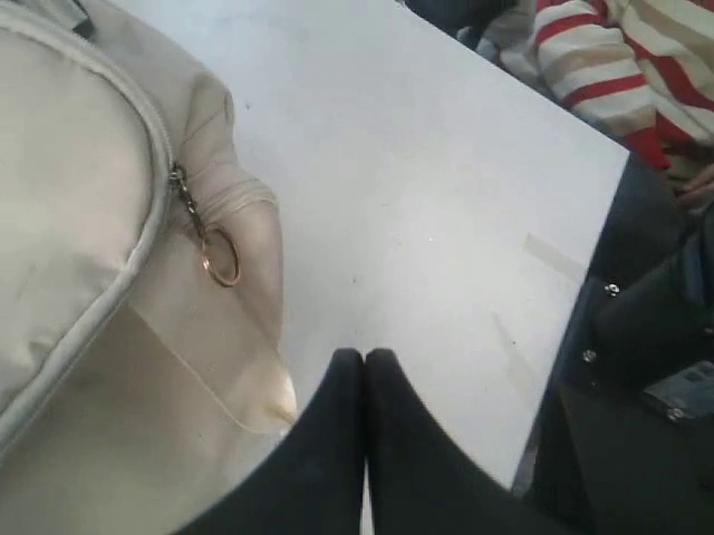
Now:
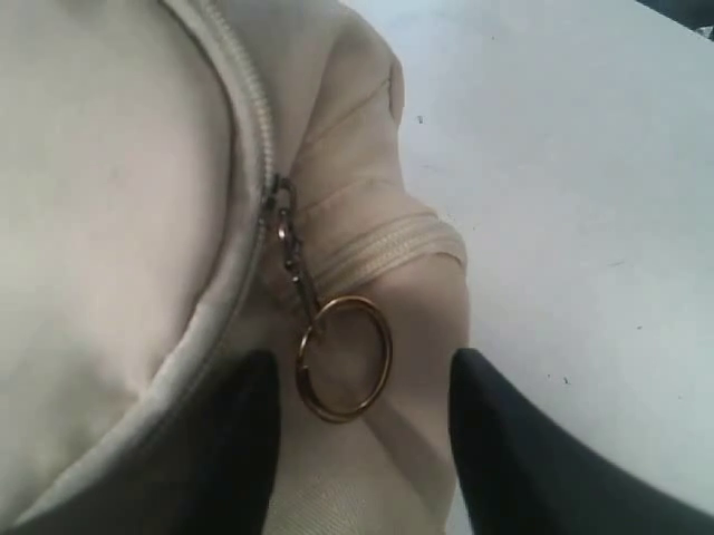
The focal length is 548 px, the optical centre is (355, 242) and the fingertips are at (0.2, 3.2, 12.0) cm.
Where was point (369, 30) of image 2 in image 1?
[210, 76]
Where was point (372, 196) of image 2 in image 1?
[221, 172]
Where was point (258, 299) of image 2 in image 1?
[166, 226]
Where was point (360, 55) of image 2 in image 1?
[207, 92]
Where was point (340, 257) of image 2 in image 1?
[205, 202]
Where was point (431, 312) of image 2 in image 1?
[260, 233]
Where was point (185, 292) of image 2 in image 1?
[136, 222]
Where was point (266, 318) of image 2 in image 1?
[171, 235]
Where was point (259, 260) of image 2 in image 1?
[170, 204]
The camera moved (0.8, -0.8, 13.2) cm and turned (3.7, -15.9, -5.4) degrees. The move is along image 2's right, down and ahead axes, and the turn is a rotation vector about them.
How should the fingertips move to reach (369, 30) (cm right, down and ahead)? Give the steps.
Match in image 1: (210, 76)
Lens distortion: small
Without the rotation = (210, 76) rotated by (-3.7, 15.9, 5.4) degrees = (380, 113)
Parallax in y = 113 - 30 = 83 px
Pixels from centre = 113 - 242 = -129 px
Depth = (focal length × move down - pixels from centre × move ahead) / parallax = (548 × (-0.8) - (-129) × 13.2) / 83 = (-438.4 - (-1702.8)) / 83 = 1264.4 / 83 = 15.2 cm
Right of the camera = (x - centre x) × depth / focal length = (369 - 355) × 15.2 / 548 = 0.4 cm
Down from the camera = (y - centre y) × depth / focal length = (30 - 242) × 15.2 / 548 = -5.9 cm
Offset = (right, down, depth) - fingertips = (0.4, -5.9, 15.2) - (0.2, 3.2, 12.0) = (0.2, -9.1, 3.2) cm
Would the fingertips close on that exact spot? no
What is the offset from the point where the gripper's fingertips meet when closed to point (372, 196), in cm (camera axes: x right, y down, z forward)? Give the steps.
Match in image 1: (221, 172)
Lens distortion: small
Without the rotation = (221, 172) rotated by (-3.7, 15.9, 5.4) degrees = (381, 204)
Parallax in x = 381 - 372 = 9 px, too small to triangulate
Estimated depth ≈ 14.6 cm
Right of the camera = (x - centre x) × depth / focal length = (372 - 355) × 14.6 / 548 = 0.5 cm
Down from the camera = (y - centre y) × depth / focal length = (196 - 242) × 14.6 / 548 = -1.2 cm
Offset = (right, down, depth) - fingertips = (0.5, -1.2, 14.6) - (0.2, 3.2, 12.0) = (0.3, -4.4, 2.6) cm
Would the fingertips close on that exact spot? no
